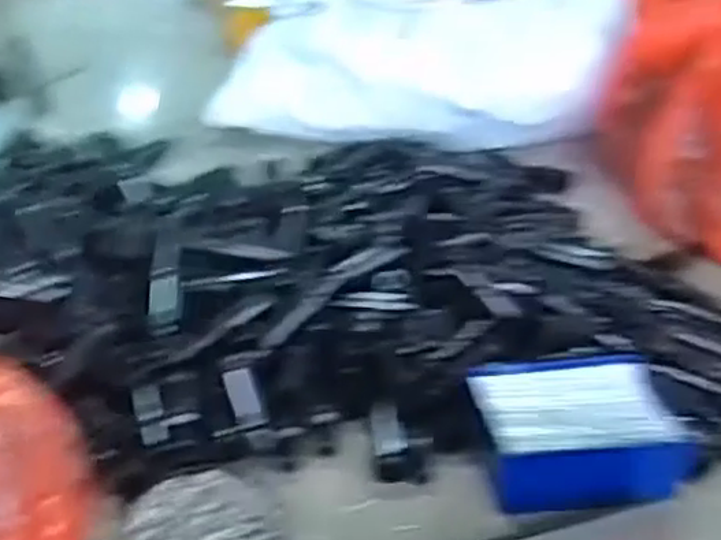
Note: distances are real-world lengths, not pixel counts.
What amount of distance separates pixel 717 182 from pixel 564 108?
15.2 centimetres

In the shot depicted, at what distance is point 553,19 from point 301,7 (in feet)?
0.796

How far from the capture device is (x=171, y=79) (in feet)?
3.873

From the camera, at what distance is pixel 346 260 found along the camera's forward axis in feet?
2.082

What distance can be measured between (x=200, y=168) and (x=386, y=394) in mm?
365

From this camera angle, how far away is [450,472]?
1.853 feet

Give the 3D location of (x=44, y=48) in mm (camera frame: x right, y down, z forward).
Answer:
(-405, -284, 1172)

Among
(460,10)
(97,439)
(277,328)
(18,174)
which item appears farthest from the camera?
(460,10)

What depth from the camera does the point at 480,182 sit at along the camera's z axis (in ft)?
2.739

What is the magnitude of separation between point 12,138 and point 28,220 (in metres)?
0.204

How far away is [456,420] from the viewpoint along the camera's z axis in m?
0.569

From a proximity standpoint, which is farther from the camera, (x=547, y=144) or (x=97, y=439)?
(x=547, y=144)

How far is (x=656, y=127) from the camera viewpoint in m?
0.827

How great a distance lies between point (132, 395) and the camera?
55.6 cm

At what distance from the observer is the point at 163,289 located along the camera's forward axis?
1.974 feet

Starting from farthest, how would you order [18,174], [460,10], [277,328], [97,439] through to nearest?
[460,10], [18,174], [277,328], [97,439]

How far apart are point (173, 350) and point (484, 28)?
0.460 meters

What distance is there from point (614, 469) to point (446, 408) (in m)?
0.100

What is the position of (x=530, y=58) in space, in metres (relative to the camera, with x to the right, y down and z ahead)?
(0.156, -0.195, 0.869)

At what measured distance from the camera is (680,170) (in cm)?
81.3

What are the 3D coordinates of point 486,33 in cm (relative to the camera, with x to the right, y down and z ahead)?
(11.6, -21.8, 86.6)

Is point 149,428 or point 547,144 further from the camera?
point 547,144

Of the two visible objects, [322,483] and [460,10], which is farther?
[460,10]
